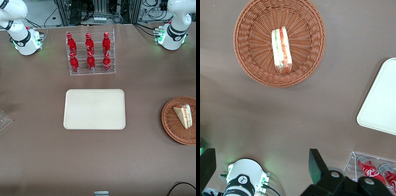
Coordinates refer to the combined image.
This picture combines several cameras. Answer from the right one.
Question: lateral offset of the sandwich located at (281, 50) from the gripper fingers (cm)? No need to be exact. Use a full sentence.
Answer: Taken left-right from the claw, the sandwich located at (281, 50) is located 3 centimeters to the right.

Question: How far ahead of the fingertips, along the gripper's axis, is the sandwich located at (281, 50) (cm)? No need to be exact. Use a full sentence.
Answer: The gripper's remaining advance to be level with the sandwich located at (281, 50) is 33 centimeters.

